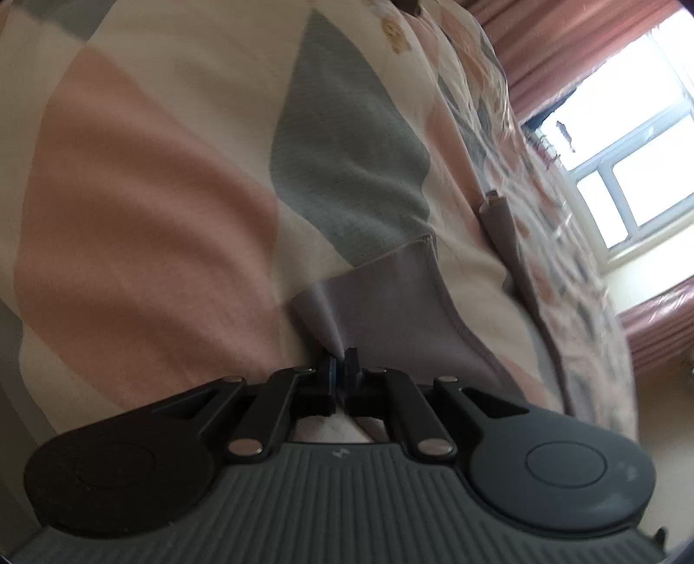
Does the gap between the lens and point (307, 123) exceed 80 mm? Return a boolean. true
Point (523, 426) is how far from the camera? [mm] 60 mm
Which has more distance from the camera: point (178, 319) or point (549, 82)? point (549, 82)
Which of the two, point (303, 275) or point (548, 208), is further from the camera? point (548, 208)
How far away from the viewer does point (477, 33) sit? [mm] 553 mm
